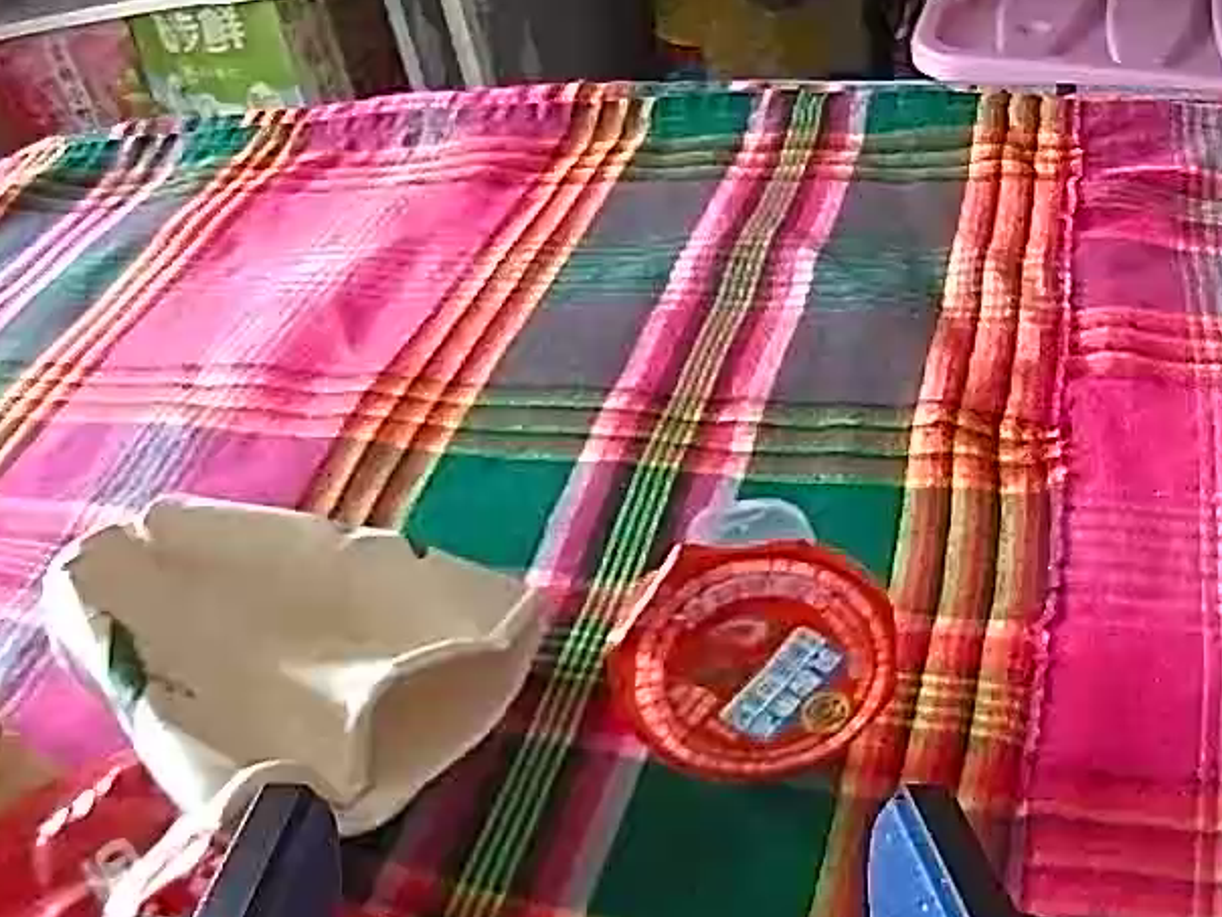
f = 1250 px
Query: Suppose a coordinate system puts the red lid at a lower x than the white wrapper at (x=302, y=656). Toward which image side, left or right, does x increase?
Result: left
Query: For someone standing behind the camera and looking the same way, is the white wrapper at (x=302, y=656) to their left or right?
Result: left
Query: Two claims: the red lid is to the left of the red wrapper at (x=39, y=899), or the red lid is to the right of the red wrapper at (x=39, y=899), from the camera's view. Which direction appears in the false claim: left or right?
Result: left
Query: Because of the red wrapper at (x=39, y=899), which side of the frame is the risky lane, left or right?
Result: left
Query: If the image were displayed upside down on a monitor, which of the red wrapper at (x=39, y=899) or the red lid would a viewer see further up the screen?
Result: the red wrapper
